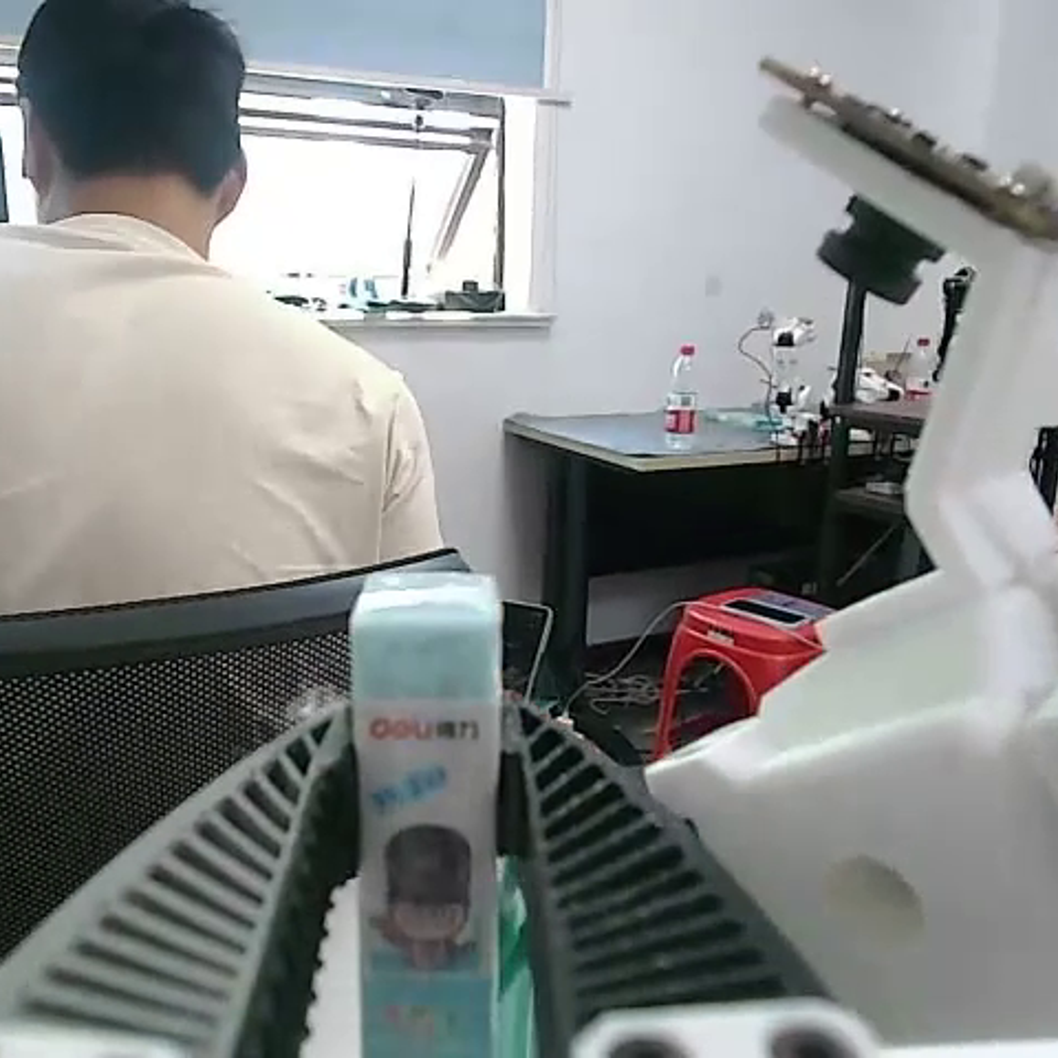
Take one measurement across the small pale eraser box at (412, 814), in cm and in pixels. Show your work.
True size ~ 1.6 cm
Endpoints: (360, 814), (494, 814)
Size in pixels = 494 - 360 = 134 px
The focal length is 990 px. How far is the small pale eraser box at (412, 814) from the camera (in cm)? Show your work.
Distance = focal length * true size / size in pixels = 990 * 1.6 / 134 = 11.8 cm
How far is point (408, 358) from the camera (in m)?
2.44
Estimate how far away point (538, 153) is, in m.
2.43
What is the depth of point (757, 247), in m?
2.71
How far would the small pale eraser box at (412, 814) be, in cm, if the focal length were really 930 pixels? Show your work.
Distance = focal length * true size / size in pixels = 930 * 1.6 / 134 = 11.1 cm
